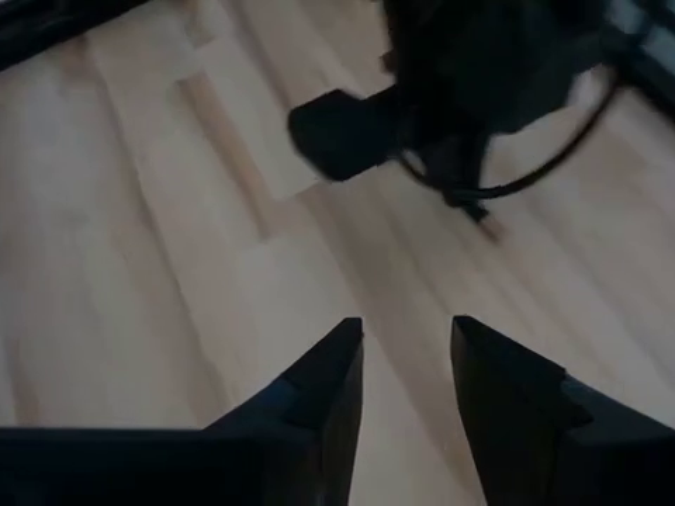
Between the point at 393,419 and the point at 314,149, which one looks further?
the point at 393,419

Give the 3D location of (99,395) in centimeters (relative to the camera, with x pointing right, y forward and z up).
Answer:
(-16.7, 32.7, -10.0)

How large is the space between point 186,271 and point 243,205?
0.223 feet

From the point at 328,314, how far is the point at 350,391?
0.24 metres

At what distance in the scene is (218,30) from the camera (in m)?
0.46

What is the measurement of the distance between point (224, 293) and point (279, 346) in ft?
0.20

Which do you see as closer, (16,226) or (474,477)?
(474,477)

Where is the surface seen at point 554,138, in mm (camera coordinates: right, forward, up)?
(169, 348, 89)

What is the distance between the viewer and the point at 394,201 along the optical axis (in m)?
0.35

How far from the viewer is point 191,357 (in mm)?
327

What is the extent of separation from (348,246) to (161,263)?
0.15 meters

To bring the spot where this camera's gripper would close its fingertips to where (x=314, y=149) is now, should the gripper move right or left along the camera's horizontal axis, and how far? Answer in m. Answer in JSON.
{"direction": "left", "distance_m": 0.028}

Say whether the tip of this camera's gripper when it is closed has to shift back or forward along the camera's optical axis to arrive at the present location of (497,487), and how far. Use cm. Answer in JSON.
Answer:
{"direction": "back", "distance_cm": 3.0}

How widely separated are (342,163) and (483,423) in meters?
0.18

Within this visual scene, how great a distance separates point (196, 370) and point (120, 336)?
0.07m

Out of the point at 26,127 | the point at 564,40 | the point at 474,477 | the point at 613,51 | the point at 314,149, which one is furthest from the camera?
the point at 26,127

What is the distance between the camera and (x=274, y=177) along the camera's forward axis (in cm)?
37.7

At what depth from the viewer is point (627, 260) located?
0.987ft

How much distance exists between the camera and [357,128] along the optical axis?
9.57 inches

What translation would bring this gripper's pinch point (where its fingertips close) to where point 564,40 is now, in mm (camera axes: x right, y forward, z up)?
(82, 84, 111)

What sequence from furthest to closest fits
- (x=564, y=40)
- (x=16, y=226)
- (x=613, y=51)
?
(x=16, y=226), (x=613, y=51), (x=564, y=40)

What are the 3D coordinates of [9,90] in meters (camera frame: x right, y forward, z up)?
(-0.331, 0.474, 0.164)

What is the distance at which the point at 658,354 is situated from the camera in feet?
0.90

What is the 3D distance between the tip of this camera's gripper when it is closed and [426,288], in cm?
21.4

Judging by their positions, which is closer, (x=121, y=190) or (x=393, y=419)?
(x=393, y=419)

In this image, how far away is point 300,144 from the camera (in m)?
0.25

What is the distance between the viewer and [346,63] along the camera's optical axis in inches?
16.31
